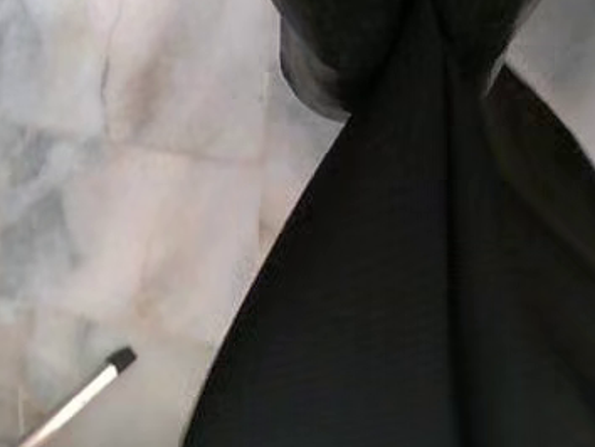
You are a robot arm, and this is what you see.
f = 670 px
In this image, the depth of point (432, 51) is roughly 69 mm.
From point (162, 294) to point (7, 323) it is 244 mm.
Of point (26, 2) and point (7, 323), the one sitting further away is point (7, 323).
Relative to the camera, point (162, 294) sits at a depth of 914 mm.
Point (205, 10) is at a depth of 748 mm.
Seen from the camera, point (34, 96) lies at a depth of 830 mm.
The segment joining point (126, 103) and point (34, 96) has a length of 119 mm.
